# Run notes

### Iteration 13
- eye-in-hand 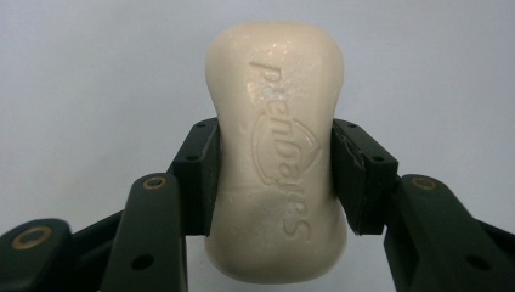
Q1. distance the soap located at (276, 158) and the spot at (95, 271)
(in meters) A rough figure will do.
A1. 0.05 metres

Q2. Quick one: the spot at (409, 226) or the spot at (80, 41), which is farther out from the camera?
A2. the spot at (80, 41)

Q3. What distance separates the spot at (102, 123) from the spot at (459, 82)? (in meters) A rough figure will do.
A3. 0.25 metres

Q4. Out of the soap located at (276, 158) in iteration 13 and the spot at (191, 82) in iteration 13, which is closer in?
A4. the soap located at (276, 158) in iteration 13


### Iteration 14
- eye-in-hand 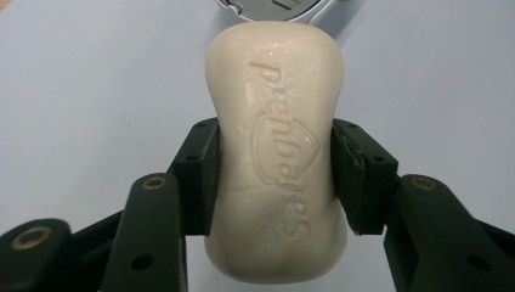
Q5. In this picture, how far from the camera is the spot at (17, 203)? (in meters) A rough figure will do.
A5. 0.20 metres


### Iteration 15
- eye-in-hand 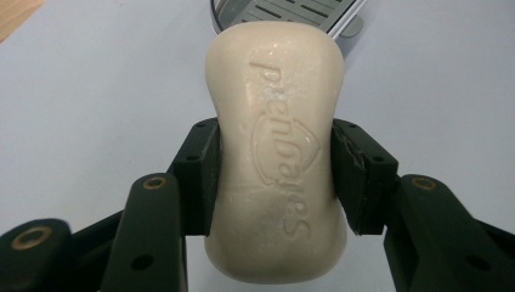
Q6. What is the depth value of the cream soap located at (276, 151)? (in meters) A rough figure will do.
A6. 0.08 metres


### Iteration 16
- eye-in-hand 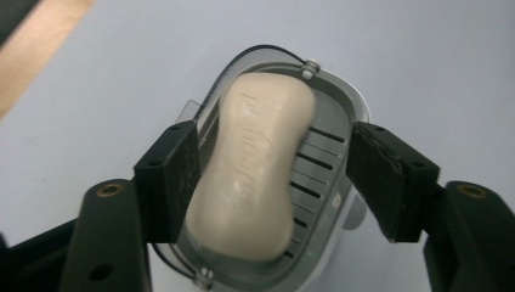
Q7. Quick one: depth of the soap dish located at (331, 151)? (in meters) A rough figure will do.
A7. 0.13 metres

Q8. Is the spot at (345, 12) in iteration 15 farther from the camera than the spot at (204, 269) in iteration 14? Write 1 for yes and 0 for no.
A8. 0

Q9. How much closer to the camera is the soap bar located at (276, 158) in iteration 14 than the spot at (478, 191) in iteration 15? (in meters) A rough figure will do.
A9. 0.13 metres

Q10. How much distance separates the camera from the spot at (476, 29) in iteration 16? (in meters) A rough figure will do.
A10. 0.20 metres

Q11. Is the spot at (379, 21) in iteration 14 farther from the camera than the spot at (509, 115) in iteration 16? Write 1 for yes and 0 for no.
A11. 1

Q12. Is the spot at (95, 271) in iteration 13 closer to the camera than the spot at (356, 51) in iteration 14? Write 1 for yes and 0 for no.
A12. 1

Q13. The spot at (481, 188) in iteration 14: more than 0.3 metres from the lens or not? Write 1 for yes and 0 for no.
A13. 0

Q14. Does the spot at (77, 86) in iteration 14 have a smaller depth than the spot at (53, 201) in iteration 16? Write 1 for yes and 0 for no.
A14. 0

